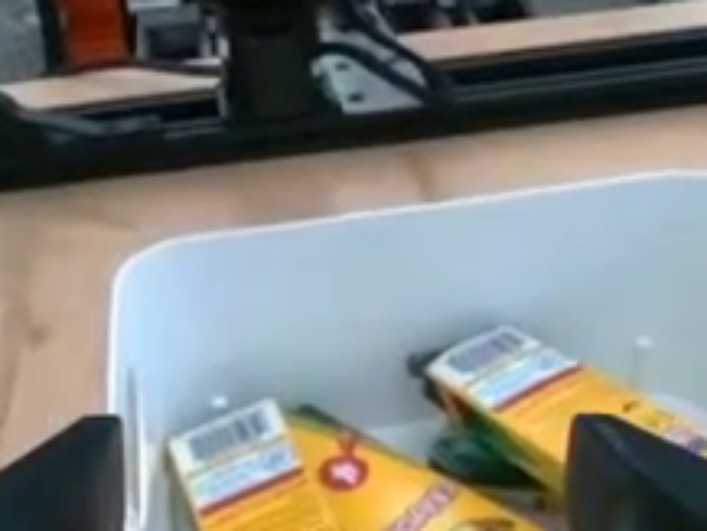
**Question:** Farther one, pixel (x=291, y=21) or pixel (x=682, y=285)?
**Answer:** pixel (x=291, y=21)

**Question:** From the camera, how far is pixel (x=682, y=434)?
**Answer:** 28.6 cm

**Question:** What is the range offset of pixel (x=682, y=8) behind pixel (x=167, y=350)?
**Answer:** 41.9 cm

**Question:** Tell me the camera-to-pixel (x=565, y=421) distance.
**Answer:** 29.5 cm

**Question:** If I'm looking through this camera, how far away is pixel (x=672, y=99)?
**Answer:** 59.4 cm

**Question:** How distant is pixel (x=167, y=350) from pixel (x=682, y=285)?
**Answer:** 15.9 cm

